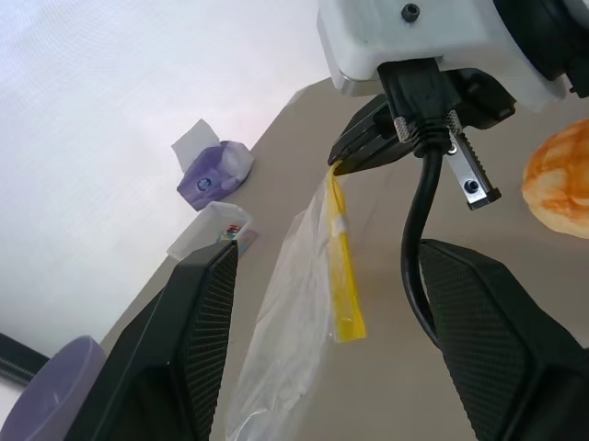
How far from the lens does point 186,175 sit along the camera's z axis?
689mm

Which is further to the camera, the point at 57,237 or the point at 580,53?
the point at 57,237

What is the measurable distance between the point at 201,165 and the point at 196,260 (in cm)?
61.4

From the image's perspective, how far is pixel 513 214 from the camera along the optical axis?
0.846 ft

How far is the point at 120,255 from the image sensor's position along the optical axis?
81.3 centimetres

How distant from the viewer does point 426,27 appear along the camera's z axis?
109 millimetres

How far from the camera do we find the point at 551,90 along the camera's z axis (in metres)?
0.131

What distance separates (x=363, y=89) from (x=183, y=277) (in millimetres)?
88

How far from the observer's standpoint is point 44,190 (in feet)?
2.388

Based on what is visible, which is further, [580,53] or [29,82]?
[29,82]

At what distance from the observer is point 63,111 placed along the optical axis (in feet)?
2.400

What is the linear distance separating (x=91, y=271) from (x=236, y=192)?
1.285ft

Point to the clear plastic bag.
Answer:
(304, 313)

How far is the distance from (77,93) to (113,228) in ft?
0.954

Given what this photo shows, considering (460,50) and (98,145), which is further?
(98,145)

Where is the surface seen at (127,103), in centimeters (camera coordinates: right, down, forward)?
(-36.7, -26.6, 79.7)

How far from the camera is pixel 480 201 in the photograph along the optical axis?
0.144 meters

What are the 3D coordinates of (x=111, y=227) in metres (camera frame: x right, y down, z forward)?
(-0.402, 0.009, 0.800)
